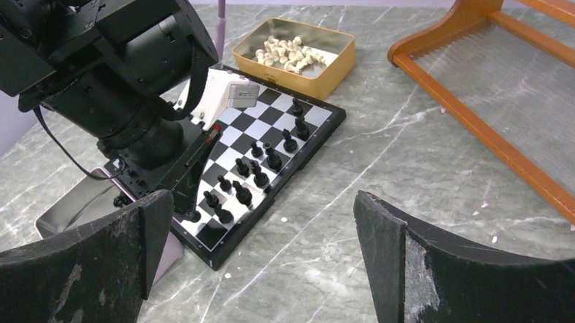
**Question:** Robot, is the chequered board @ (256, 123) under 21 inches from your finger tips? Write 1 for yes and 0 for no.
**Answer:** 1

